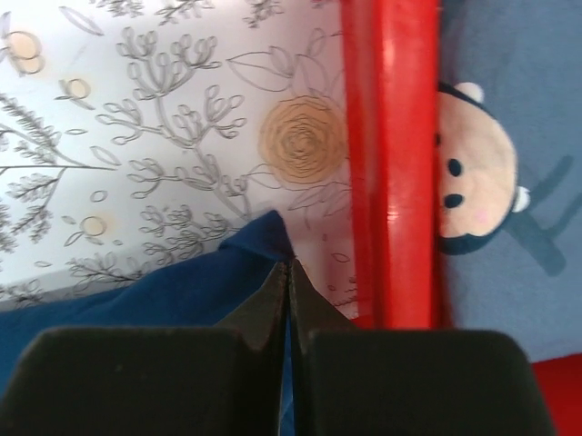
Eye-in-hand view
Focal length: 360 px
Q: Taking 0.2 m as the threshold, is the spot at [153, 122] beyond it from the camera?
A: No.
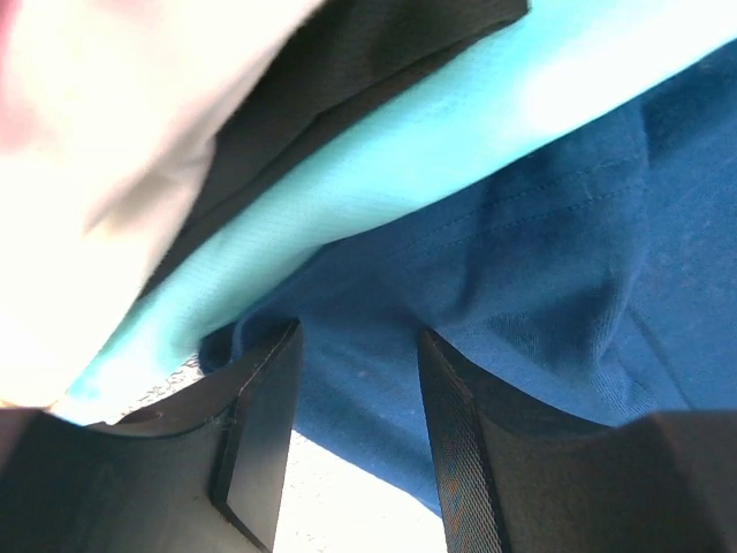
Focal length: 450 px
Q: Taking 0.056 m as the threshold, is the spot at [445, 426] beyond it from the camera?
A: Yes.
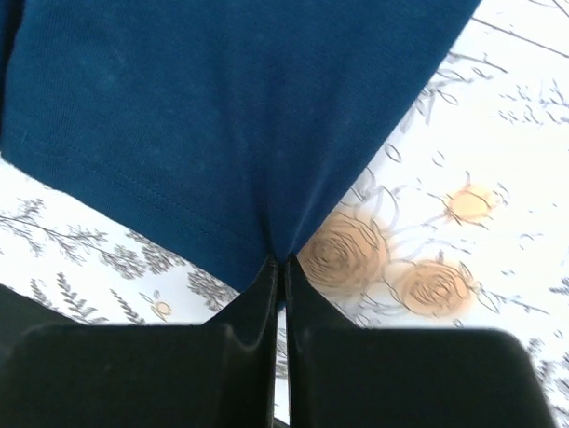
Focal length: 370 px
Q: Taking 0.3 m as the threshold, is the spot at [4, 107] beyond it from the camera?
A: No.
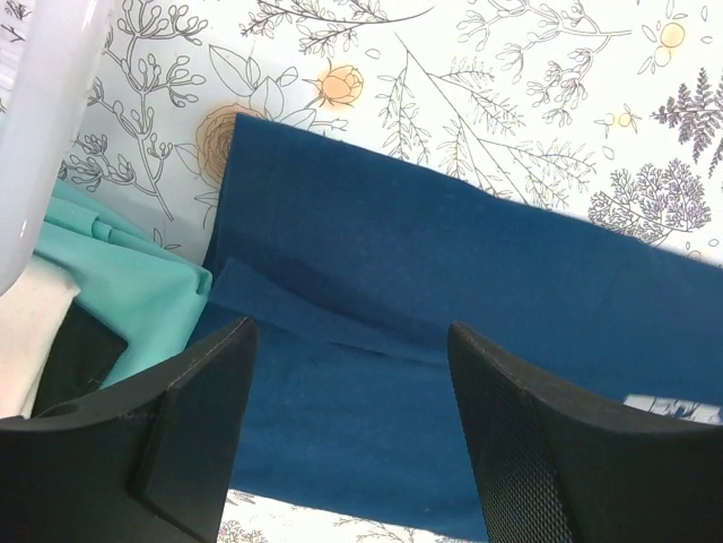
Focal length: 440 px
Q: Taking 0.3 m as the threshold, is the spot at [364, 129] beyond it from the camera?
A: No.
